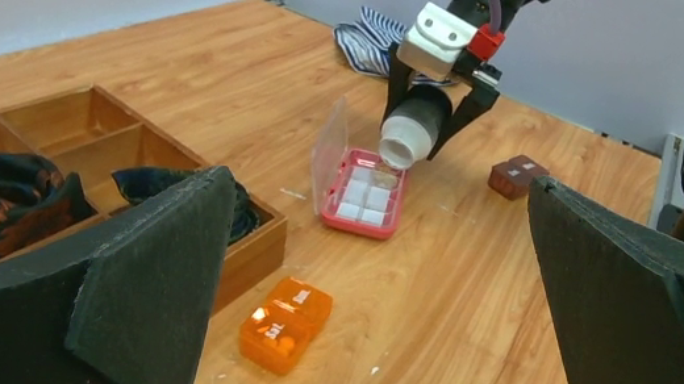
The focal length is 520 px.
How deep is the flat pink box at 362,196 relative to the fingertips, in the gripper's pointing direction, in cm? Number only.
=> 17.1
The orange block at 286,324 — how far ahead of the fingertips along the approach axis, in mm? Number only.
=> 26
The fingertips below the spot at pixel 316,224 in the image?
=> No.
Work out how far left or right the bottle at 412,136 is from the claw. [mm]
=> right: 25
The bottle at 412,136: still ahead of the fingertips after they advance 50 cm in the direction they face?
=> No.
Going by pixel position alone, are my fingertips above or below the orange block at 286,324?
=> Above.
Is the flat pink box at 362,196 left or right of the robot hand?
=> left
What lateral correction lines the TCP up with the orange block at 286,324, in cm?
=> left: 6.0
